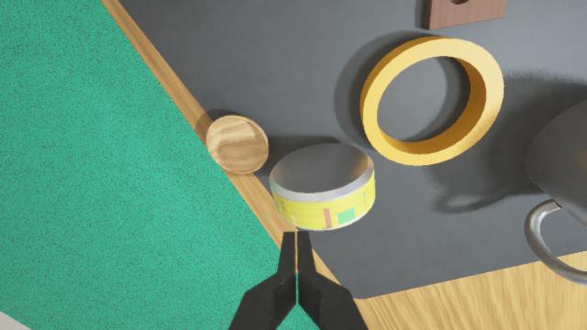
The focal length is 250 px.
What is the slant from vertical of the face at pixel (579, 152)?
1°
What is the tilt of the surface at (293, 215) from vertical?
60°
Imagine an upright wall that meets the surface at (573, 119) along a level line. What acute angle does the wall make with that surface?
1°
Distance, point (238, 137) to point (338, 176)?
0.113 m
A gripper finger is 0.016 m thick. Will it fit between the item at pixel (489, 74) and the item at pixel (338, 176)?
no
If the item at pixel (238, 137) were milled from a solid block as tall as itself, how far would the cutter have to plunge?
0.013 m
